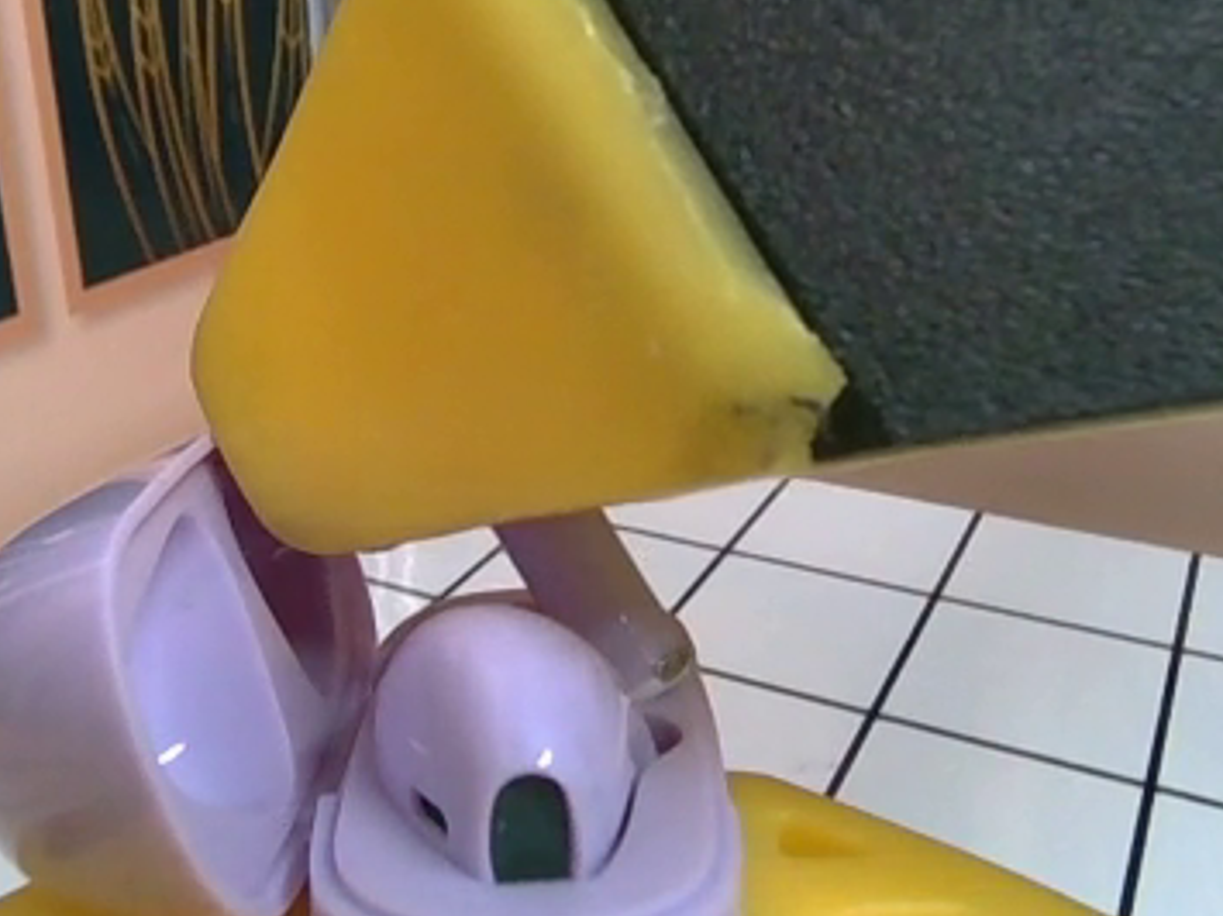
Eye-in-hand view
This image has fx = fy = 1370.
Question: how wide the lilac earbud at (x=508, y=731) is?
Answer: 1.4 cm

Question: Please report the distance between the lens and the lid at (x=156, y=673).
Answer: 6.3 cm

Question: For this image, determine the depth of the lilac earbud at (x=508, y=731).
Answer: 6.3 cm

